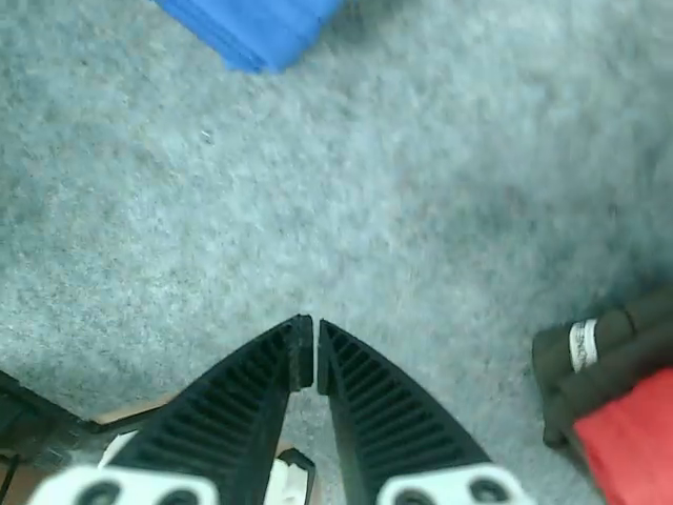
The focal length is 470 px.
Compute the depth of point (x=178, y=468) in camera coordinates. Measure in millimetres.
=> 80
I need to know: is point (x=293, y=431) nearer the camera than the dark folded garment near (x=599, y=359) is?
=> No
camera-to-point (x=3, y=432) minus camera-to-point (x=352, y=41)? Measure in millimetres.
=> 50
